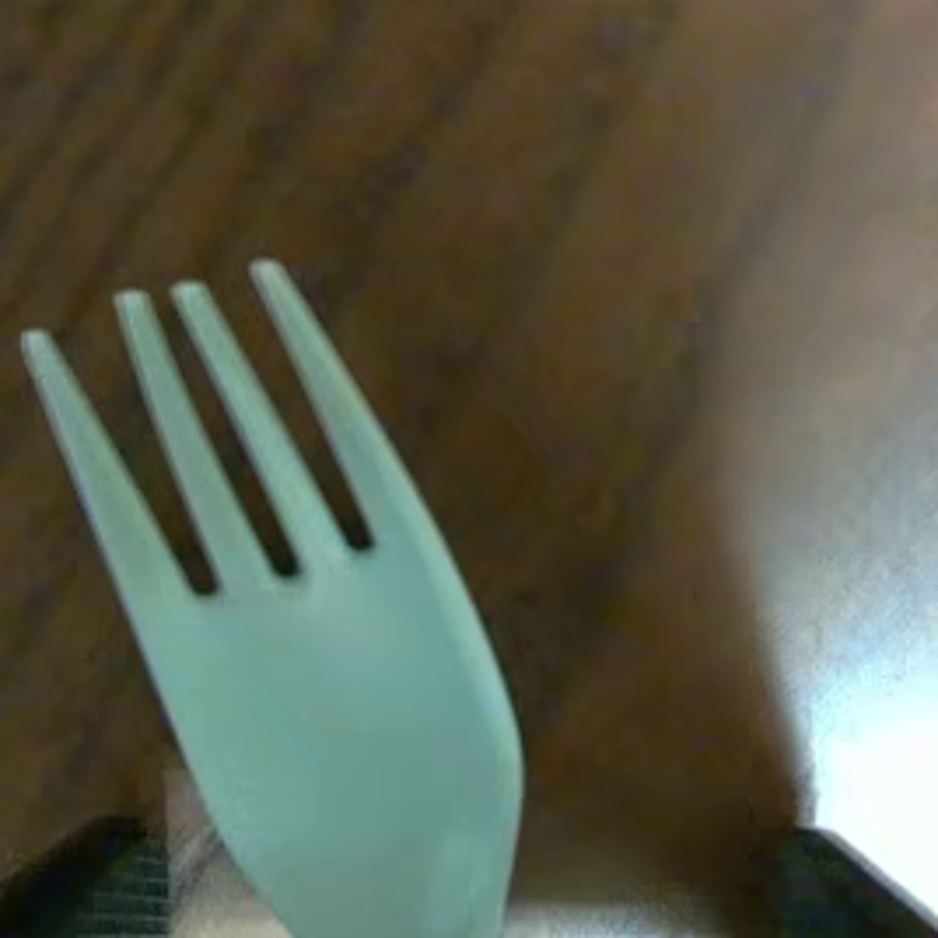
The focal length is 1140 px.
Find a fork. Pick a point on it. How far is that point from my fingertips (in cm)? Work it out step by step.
Where the fingertips would meet: pixel (456, 916), depth ≈ 9.5 cm
Fork: pixel (323, 673), depth ≈ 8.7 cm
Ahead = object depth − fingertip depth = 8.7 − 9.5 = -0.8 cm
Right of the fingertips ≈ -1.0 cm
Down from the fingertips ≈ -2.1 cm
Straight-line distance = √(ahead² + right² + down²) = √((-0.8)² + (-1.0)² + (-2.1)²) = 2.5 cm
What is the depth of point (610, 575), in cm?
8.9
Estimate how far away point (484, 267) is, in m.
0.08
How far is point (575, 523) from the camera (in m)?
0.09
